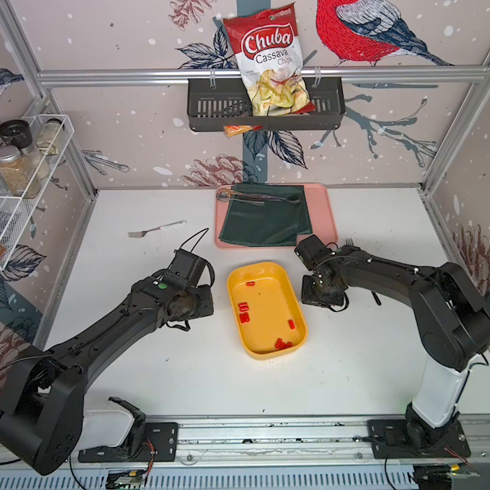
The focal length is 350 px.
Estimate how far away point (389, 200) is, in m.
1.205
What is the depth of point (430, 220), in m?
1.152
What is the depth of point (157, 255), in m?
1.063
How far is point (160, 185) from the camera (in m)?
1.269
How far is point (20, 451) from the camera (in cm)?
41.5
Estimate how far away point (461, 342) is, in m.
0.490
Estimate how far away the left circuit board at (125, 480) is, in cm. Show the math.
Opposite edges: (105, 480), (145, 480)
Physical span: about 8.5 cm
Span in the image = 145 - 105 = 40 px
Depth = focal length * physical span / span in the image = 350 * 8.5 / 40 = 74.4 cm
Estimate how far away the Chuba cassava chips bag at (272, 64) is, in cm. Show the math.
Opposite edges: (240, 71), (303, 57)
Physical span: about 16.0 cm
Span in the image = sqrt((303 - 240)^2 + (71 - 57)^2) = 65 px
Depth = focal length * physical span / span in the image = 350 * 16.0 / 65 = 86.2 cm
